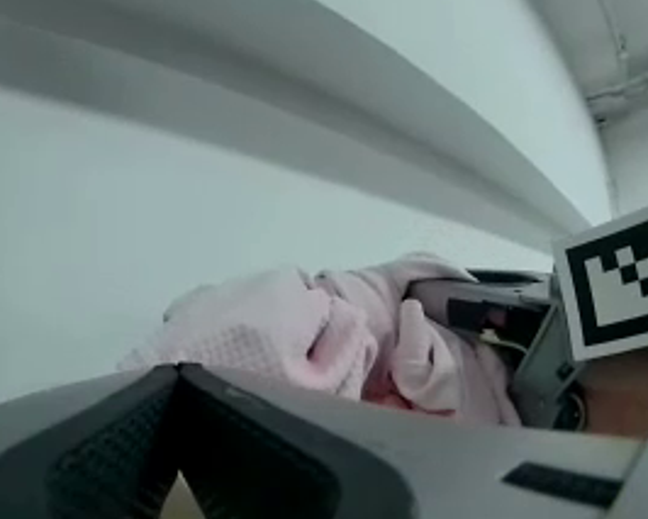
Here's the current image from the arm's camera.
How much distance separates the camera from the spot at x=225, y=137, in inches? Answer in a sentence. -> From the lens, the spot at x=225, y=137 is about 17.9 inches away.
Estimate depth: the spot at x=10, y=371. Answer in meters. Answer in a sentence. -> Relative to the camera, the spot at x=10, y=371 sits at a depth of 0.259 meters.
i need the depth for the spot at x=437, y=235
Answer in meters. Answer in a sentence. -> The range from the camera to the spot at x=437, y=235 is 0.859 meters.
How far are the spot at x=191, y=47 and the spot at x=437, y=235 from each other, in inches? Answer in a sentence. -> Measured in 3D, the distance from the spot at x=191, y=47 to the spot at x=437, y=235 is 25.4 inches.
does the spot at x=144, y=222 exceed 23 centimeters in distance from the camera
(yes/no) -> yes
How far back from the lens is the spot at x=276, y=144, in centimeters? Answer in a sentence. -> Along the camera's viewing axis, the spot at x=276, y=144 is 52.1 centimeters out.
